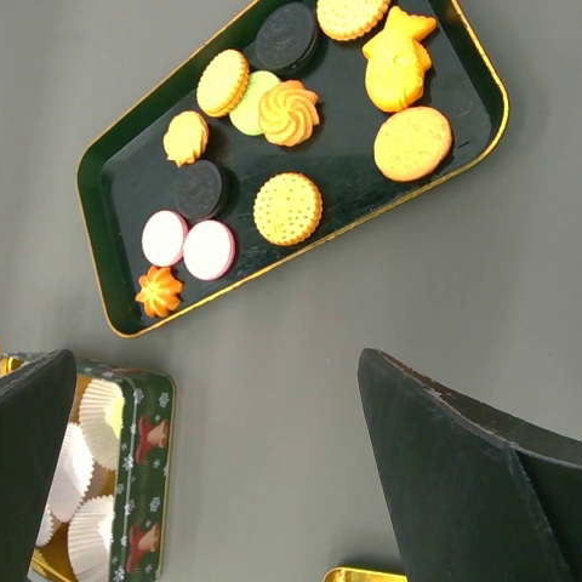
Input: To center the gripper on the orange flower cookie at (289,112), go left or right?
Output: right
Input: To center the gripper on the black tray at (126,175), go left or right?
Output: left
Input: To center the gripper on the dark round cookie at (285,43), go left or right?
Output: right
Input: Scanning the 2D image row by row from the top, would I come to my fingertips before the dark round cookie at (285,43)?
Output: no
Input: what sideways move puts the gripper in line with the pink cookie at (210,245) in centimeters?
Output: left: 0.9
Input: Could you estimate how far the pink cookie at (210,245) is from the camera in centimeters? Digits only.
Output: 35.1
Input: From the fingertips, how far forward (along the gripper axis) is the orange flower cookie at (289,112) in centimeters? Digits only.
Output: 20.8
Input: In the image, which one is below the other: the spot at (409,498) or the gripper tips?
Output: the spot at (409,498)
